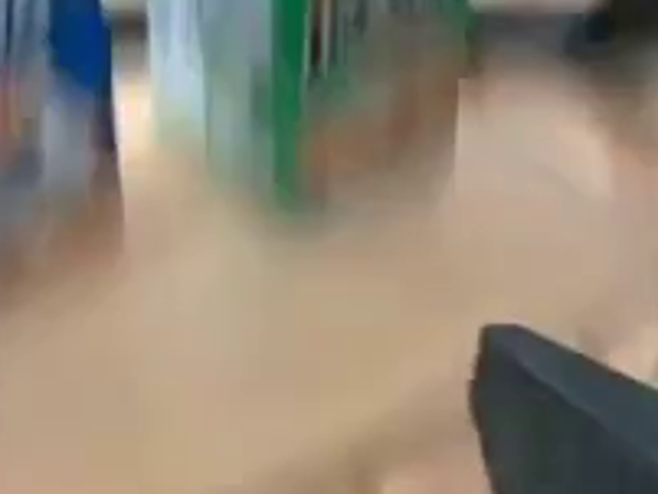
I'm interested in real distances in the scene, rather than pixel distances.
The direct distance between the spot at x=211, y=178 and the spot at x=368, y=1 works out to 4in.
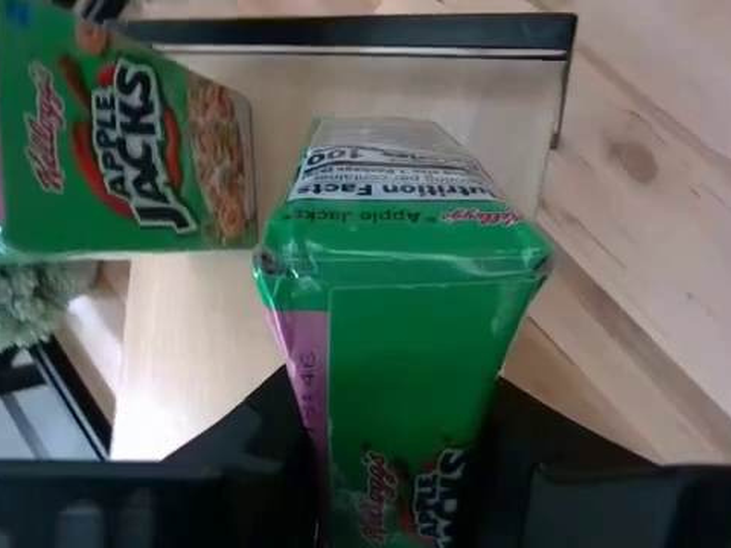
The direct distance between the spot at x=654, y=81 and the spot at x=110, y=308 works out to 19in.
